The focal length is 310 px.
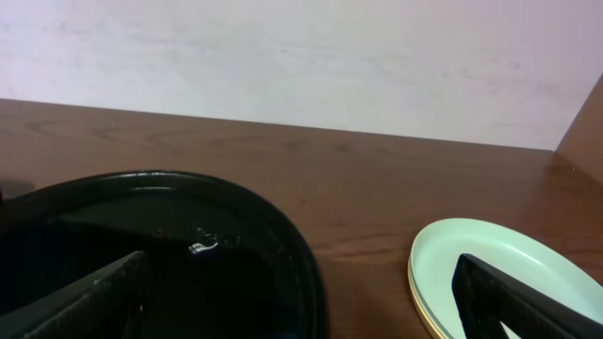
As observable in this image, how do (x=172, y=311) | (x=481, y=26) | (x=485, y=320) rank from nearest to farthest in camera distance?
(x=485, y=320)
(x=172, y=311)
(x=481, y=26)

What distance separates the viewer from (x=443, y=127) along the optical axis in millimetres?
611

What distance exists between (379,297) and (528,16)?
0.534m

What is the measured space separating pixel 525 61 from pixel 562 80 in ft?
0.279

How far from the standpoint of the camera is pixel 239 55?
54.0cm

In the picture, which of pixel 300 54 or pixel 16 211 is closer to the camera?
pixel 16 211

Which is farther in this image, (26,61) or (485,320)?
(26,61)

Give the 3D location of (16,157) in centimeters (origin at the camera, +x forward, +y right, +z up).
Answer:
(42.2, -39.3, 1.5)

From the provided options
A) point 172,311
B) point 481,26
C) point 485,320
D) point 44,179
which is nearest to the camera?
point 485,320

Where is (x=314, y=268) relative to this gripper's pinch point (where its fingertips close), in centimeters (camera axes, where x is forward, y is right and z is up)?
(18.9, 1.5, -5.9)

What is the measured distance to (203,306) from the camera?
256 mm

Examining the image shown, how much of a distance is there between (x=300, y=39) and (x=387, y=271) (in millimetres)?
402

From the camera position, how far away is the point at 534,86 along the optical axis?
566 mm

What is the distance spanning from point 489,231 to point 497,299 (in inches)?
12.64

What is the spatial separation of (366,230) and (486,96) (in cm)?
40.7

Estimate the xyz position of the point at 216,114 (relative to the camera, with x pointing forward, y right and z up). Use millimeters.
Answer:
(598, -161, 105)

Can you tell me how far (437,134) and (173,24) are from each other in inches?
21.02

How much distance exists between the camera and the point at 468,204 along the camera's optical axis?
433 millimetres

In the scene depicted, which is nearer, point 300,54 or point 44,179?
point 44,179

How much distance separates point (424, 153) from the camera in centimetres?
56.1

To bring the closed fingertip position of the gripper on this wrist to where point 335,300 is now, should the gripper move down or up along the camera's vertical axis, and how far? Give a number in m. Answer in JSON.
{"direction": "down", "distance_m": 0.086}

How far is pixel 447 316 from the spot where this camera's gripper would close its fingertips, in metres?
0.235

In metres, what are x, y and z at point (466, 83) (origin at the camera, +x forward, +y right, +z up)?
(0.565, 0.313, 0.158)

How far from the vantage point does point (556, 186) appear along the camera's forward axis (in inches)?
19.75

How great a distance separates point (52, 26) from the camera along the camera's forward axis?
52.0cm

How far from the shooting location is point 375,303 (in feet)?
0.917

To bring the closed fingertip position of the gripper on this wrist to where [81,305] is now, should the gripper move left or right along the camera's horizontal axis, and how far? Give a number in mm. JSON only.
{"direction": "left", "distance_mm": 48}
